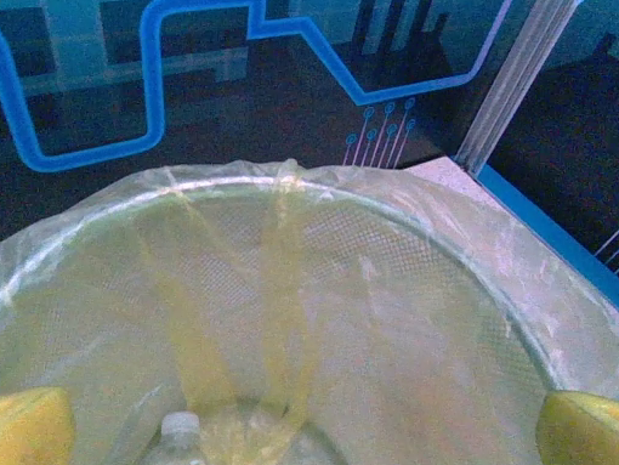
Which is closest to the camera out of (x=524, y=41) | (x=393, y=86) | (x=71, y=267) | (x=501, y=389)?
(x=71, y=267)

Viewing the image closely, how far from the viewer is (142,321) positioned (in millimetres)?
298

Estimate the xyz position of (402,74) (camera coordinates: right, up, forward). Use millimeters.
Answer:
(119, 203, 613)

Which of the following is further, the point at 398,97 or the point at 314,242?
the point at 398,97

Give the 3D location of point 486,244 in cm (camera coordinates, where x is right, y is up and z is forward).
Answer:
(9.1, -0.6, 24.6)

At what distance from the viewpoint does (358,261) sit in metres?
0.30

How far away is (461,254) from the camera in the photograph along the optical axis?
0.26 meters

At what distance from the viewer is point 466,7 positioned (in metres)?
0.59

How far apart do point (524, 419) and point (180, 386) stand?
270 mm

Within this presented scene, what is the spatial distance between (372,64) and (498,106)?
28.9 centimetres

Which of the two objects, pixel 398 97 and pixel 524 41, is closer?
pixel 398 97

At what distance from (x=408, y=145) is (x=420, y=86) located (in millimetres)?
107

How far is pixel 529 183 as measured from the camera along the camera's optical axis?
0.78 m

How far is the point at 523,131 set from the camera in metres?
0.76

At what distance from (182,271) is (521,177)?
0.67 metres

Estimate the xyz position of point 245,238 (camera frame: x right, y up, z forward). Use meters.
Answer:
(-0.039, -0.004, 0.290)

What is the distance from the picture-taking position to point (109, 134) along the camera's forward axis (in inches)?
17.33

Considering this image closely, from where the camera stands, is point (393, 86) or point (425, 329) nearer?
point (425, 329)

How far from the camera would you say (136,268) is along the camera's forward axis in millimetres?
262

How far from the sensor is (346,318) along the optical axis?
326 millimetres

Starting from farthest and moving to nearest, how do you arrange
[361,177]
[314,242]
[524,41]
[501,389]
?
1. [524,41]
2. [314,242]
3. [361,177]
4. [501,389]

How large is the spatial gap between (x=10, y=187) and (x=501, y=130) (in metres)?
0.70

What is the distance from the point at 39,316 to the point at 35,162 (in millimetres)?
262
